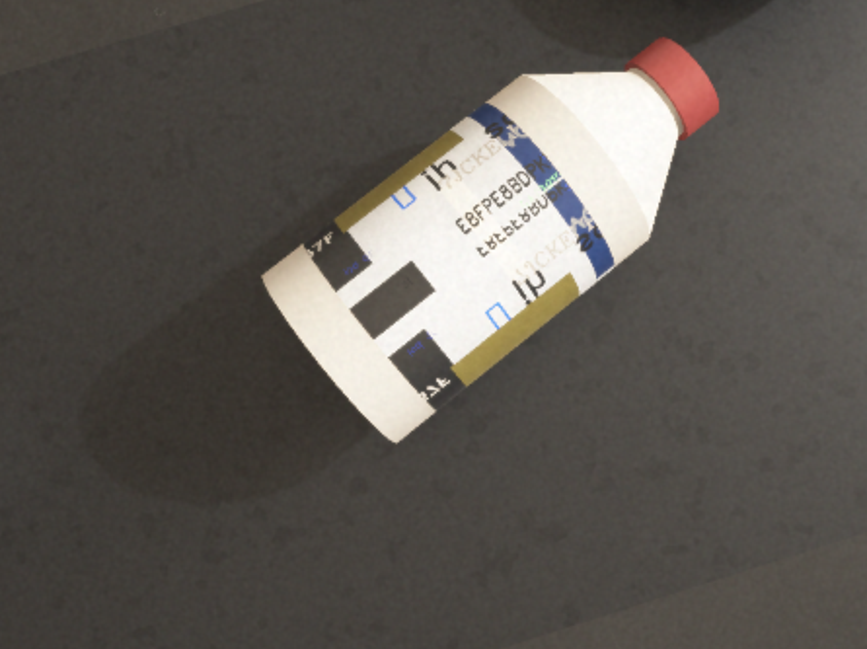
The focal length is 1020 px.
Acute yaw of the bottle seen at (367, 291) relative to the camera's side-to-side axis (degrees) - 38°
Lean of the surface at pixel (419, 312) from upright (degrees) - 71°
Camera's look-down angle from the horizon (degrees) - 82°
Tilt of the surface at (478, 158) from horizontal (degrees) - 26°
